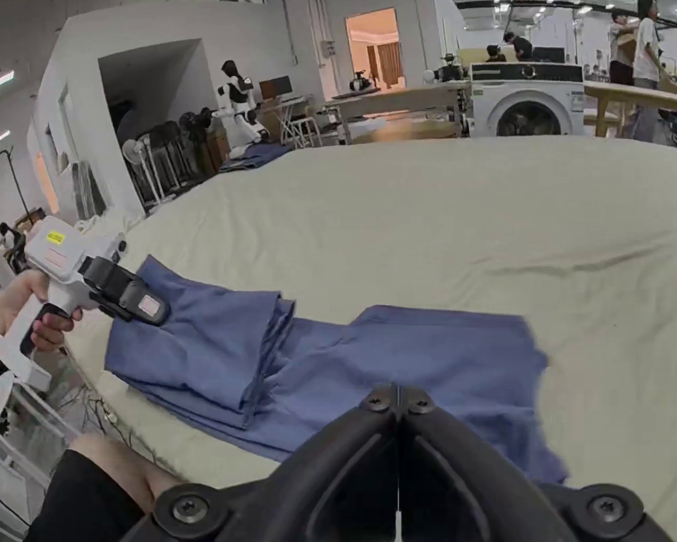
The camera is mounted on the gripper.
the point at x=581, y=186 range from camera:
45.2 cm.
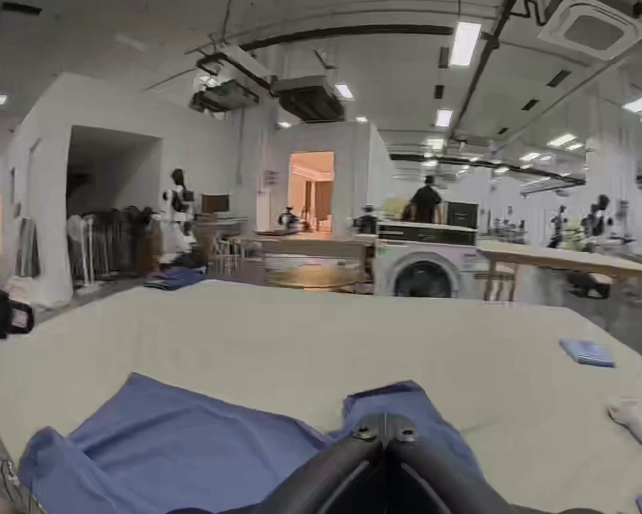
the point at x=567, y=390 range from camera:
38.3 cm.
